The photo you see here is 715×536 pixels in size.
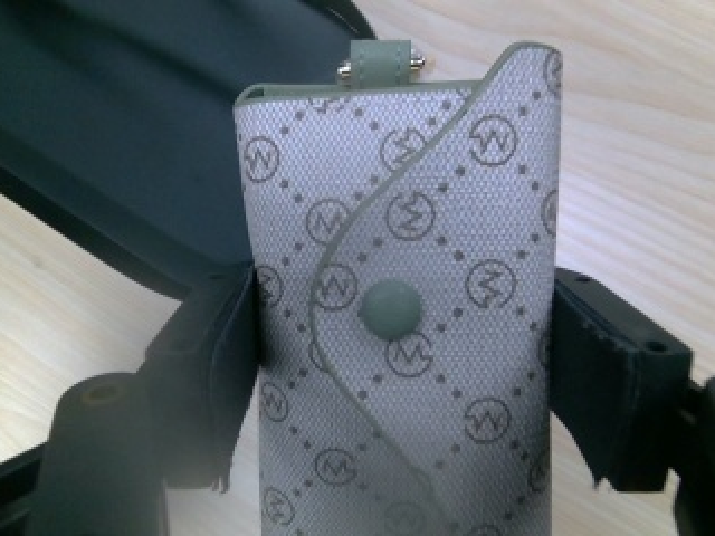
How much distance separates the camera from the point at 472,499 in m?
0.087

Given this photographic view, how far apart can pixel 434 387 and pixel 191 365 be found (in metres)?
0.041

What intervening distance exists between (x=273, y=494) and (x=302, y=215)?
0.054m

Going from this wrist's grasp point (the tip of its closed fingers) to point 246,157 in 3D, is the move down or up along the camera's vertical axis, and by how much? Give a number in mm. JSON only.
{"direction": "up", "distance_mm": 28}

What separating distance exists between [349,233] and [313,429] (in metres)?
0.037

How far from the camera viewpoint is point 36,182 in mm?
241

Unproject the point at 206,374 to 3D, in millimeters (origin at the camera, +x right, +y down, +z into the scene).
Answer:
(-21, 15, 69)

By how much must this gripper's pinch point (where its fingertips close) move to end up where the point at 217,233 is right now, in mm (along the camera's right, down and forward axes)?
(-73, -25, 117)

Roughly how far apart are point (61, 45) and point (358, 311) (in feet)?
0.802

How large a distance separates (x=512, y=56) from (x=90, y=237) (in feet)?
0.739

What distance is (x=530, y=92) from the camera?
0.257ft

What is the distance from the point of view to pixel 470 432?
3.35 inches

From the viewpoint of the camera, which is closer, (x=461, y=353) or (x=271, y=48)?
(x=461, y=353)

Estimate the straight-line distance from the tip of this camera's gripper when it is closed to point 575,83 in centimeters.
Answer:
16.1

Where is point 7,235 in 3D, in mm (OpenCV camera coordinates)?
(-180, -17, 245)

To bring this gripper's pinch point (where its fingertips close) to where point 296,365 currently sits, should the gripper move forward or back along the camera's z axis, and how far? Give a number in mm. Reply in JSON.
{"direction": "back", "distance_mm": 24}

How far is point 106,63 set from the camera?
235 mm

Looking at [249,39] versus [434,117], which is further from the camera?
[249,39]

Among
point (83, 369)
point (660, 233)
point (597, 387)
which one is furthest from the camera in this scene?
point (83, 369)

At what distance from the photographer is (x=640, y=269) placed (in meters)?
0.211

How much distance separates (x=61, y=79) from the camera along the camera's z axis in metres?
0.239

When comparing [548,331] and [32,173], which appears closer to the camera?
[548,331]

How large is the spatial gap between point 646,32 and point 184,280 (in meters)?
0.235

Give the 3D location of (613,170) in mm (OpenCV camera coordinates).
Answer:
(111, -42, 212)

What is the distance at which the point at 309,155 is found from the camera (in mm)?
83

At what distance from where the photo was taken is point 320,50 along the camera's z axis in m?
0.221

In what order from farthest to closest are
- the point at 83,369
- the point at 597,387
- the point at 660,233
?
the point at 83,369, the point at 660,233, the point at 597,387
